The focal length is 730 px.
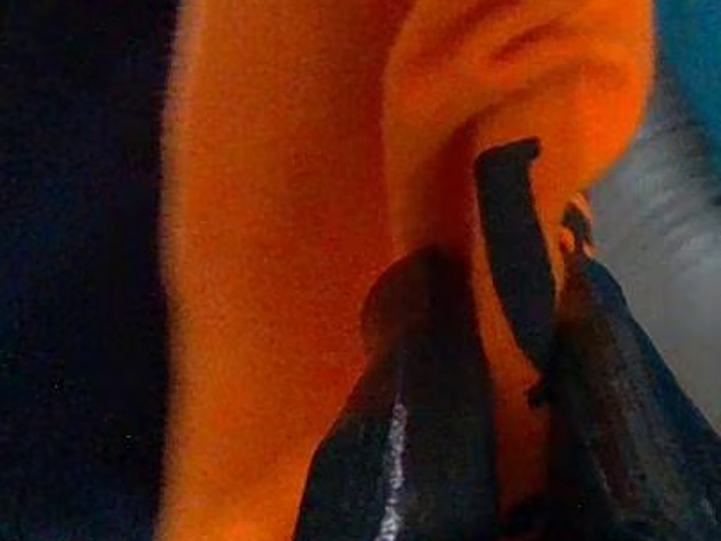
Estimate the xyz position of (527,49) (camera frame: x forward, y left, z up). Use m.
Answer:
(0.070, -0.017, 0.022)

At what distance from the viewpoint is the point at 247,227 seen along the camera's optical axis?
10.1 centimetres

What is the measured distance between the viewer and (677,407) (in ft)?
0.206

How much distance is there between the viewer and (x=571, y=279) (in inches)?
2.82

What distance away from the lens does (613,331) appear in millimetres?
67

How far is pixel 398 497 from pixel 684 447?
0.025 metres

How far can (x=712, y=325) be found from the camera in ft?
1.350

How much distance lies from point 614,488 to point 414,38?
4.7cm

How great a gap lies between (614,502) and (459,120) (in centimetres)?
3.9

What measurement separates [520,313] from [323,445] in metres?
0.022

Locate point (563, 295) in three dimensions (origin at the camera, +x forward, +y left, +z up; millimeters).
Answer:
(70, -20, -2)

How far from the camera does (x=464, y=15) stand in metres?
0.070

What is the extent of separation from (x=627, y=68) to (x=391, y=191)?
29 millimetres

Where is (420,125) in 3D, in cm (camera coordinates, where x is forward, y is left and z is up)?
(7.5, -0.6, 1.5)

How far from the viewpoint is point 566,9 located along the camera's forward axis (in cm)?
6.9

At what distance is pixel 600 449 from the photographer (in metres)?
0.061

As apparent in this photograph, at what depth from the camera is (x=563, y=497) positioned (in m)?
0.065
